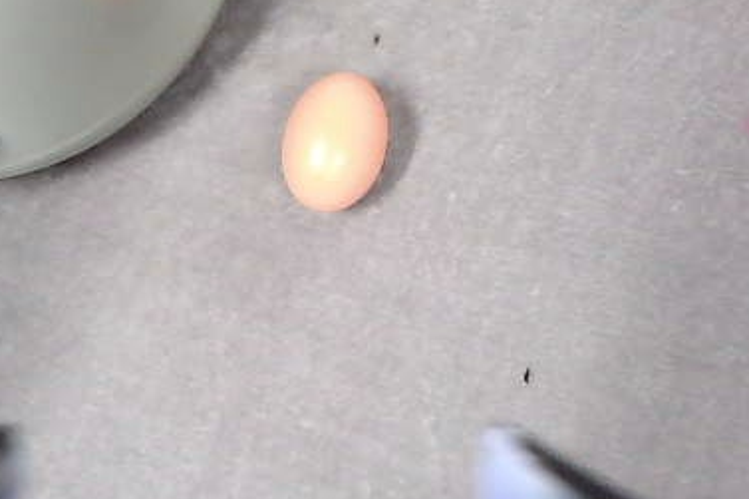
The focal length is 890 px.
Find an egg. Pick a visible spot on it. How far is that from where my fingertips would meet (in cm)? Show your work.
Where the fingertips would meet: pixel (255, 446), depth ≈ 13.4 cm
Egg: pixel (340, 126), depth ≈ 35.9 cm
Ahead = object depth - fingertip depth = 35.9 - 13.4 = 22.5 cm
Right of the fingertips ≈ 3.4 cm
Down from the fingertips ≈ -8.5 cm
Total distance = sqrt(ahead^2 + right^2 + down^2) = sqrt(22.5^2 + 3.4^2 + (-8.5)^2) = 24.3 cm
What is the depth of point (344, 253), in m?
0.381
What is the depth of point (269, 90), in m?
0.415
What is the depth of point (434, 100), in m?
0.392
